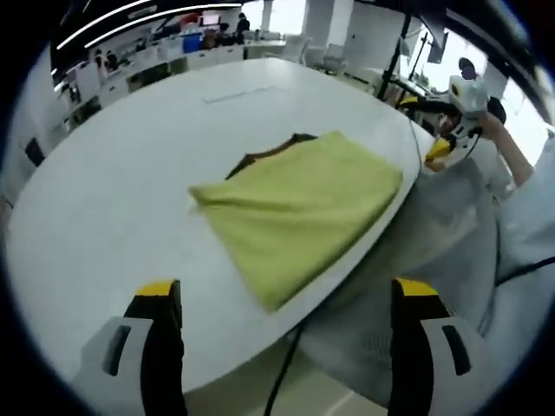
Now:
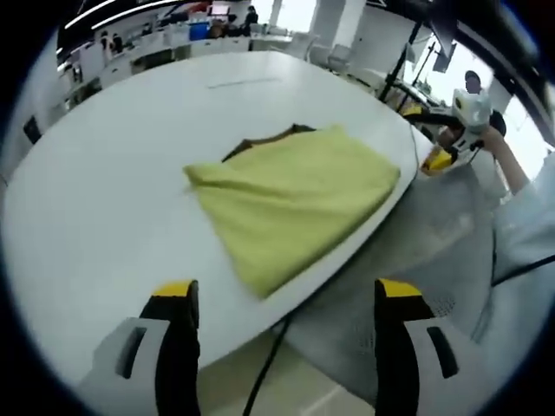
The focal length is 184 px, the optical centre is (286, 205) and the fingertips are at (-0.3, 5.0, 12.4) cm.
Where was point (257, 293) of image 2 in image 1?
[267, 306]
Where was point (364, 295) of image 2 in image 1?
[373, 300]
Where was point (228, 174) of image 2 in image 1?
[233, 192]
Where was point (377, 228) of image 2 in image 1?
[383, 231]
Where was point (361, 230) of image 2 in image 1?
[367, 235]
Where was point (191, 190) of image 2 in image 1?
[197, 210]
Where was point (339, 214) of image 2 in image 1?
[345, 222]
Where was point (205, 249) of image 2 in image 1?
[214, 267]
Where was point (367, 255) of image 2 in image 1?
[373, 260]
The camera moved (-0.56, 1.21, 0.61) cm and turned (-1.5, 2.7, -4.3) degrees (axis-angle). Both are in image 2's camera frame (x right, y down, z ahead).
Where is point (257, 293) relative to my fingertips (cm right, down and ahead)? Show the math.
Match in image 1: (267, 306)
Lens distortion: too large to triangulate
Depth ≈ 18.2 cm
Right of the camera ≈ -3.1 cm
Down from the camera ≈ 9.6 cm
From the fingertips = (right, down, depth) - fingertips = (-3.1, 9.6, 18.2) - (-0.3, 5.0, 12.4) = (-2.8, 4.6, 5.8) cm
Between the fingers? no
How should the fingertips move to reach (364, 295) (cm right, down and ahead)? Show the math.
Match in image 1: (373, 300)
Lens distortion: too large to triangulate
Depth ≈ 20.7 cm
Right of the camera ≈ 10.4 cm
Down from the camera ≈ 12.0 cm
From the fingertips = (right, down, depth) - fingertips = (10.4, 12.0, 20.7) - (-0.3, 5.0, 12.4) = (10.7, 7.0, 8.3) cm
Between the fingers? no
